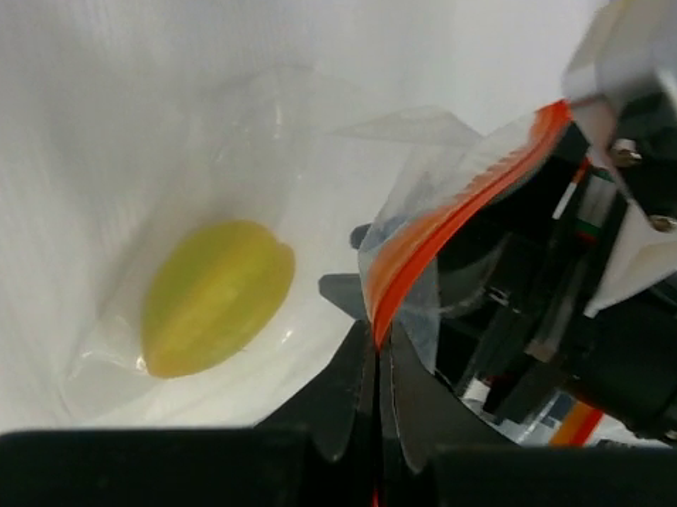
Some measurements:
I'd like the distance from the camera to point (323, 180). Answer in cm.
37 centimetres
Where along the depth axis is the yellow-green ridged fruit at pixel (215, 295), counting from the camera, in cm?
32 centimetres
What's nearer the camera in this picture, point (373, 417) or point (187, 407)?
Point (373, 417)
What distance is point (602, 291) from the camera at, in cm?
15 centimetres
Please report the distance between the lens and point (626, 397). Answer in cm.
17 centimetres
